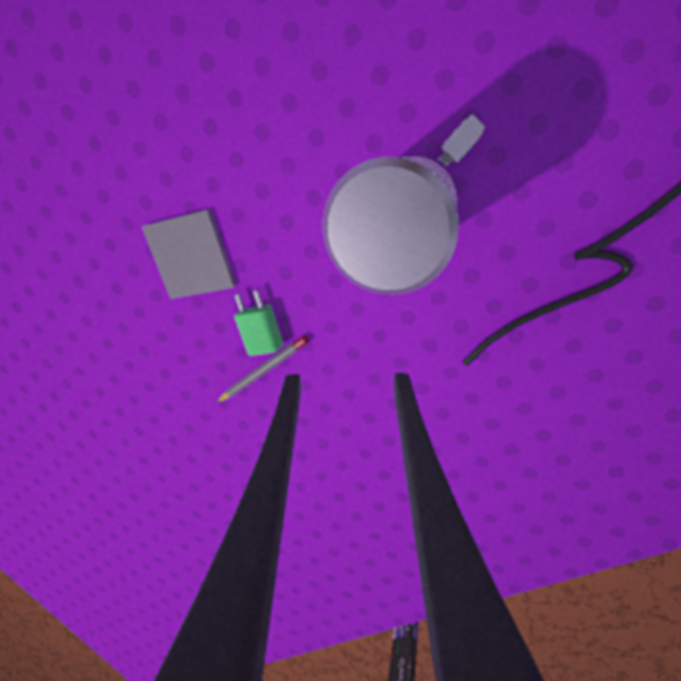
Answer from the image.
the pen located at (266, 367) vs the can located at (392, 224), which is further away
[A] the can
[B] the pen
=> B
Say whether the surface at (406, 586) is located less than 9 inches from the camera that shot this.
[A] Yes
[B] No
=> B
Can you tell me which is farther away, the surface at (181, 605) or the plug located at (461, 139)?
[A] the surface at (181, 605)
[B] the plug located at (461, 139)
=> A
